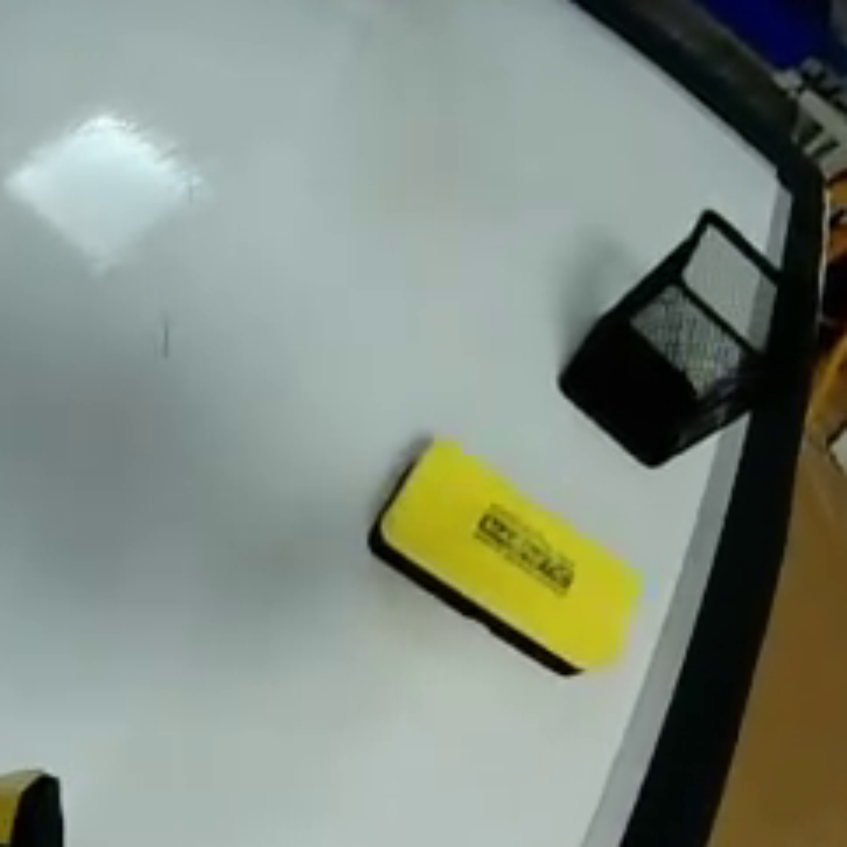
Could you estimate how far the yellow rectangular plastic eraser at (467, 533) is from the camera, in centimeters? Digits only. 28.2
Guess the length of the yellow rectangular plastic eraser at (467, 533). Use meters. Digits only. 0.110
